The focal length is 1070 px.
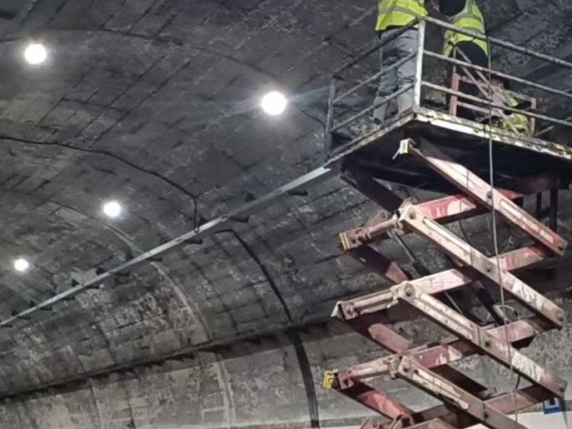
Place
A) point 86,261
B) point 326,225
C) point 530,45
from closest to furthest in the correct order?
point 530,45
point 326,225
point 86,261

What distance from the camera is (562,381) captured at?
12.5 m

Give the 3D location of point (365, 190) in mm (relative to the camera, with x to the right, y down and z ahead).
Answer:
(765, -228, 10177)

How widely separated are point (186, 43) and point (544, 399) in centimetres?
624

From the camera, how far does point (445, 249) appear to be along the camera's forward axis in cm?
905

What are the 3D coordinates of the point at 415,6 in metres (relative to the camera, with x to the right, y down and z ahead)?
(1.16, -1.85, 9.59)

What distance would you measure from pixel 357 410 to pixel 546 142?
801cm

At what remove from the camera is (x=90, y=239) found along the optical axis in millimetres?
21112

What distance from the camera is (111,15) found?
41.2 feet

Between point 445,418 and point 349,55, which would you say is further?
point 349,55

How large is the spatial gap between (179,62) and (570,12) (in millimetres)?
5344

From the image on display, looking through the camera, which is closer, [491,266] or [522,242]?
[491,266]

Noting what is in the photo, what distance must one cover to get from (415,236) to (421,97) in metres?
4.28

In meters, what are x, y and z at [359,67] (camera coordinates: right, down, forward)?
(0.87, -1.71, 12.58)

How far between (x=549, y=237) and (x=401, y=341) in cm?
165

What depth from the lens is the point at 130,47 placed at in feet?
43.9

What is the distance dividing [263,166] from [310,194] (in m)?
0.96

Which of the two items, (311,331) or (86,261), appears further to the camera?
(86,261)

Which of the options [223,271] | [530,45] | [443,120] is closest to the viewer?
[443,120]

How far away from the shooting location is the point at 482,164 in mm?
10000

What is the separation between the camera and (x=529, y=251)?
32.0ft

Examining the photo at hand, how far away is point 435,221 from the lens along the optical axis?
31.0 feet

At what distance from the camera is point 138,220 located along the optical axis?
1921cm
